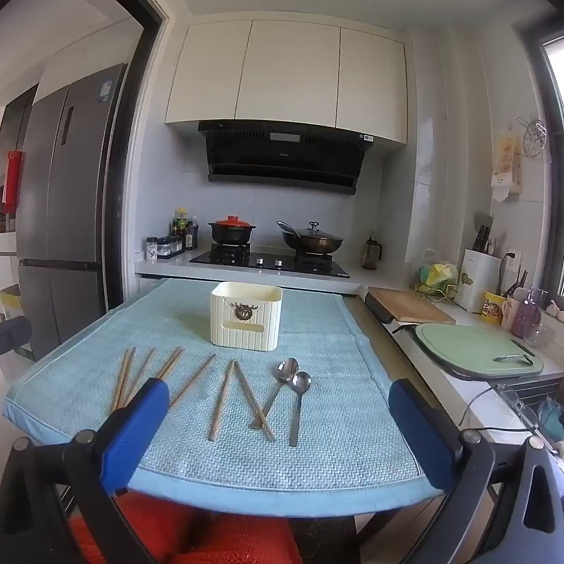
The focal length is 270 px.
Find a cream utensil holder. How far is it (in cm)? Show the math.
Position in the image: (244, 312)
Endpoints: (210, 312), (279, 319)
Size in pixels = √((279 − 210)² + (319 − 312)²) = 69 px
Actual size ≈ 15.7 cm
Distance = focal length × actual size / size in pixels = 270 × 15.7 / 69 = 61.4 cm
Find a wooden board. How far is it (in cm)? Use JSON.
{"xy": [406, 306], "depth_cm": 78.5}
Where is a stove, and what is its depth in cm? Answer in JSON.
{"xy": [234, 255], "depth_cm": 134.1}
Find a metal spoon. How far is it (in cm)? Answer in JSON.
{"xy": [300, 382], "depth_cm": 48.4}
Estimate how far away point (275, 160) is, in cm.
134.7
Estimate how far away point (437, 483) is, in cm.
6.3
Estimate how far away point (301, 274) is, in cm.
115.6
